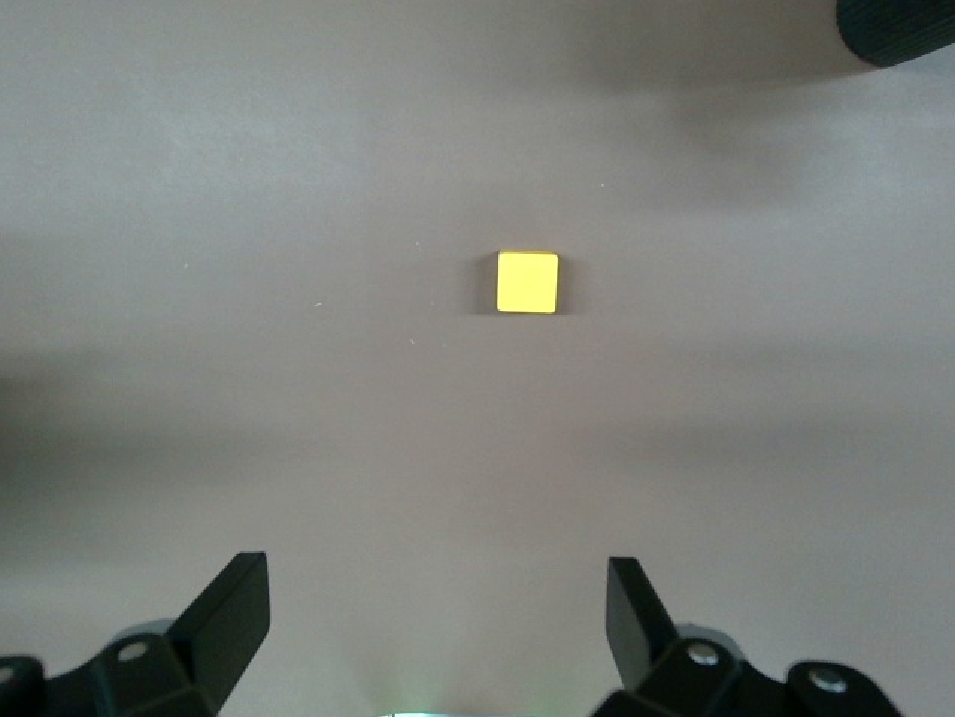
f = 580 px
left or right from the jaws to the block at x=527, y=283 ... right
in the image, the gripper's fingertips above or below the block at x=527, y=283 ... below
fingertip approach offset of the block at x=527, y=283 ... 341 mm
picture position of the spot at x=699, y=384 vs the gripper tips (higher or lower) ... higher
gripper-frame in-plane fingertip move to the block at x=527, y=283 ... 53 mm to the right, 87 mm up
